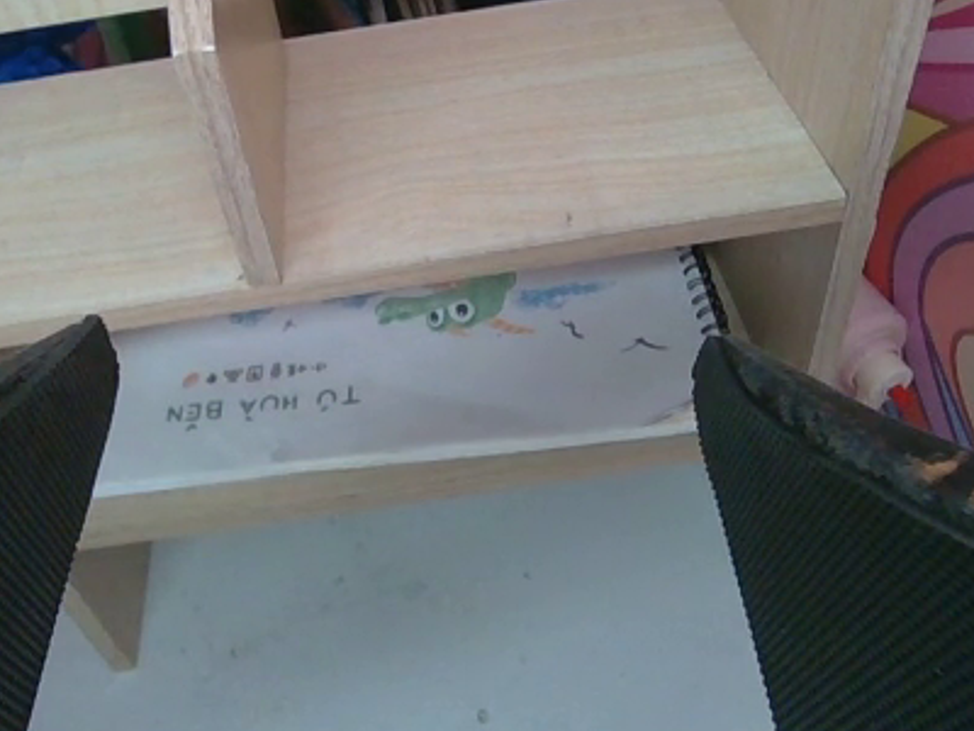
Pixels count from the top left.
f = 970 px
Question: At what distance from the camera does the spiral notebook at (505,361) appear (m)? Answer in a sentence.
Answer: The camera is 0.410 m from the spiral notebook at (505,361).

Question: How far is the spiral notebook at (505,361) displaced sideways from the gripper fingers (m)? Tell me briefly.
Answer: 0.039 m to the right or so.

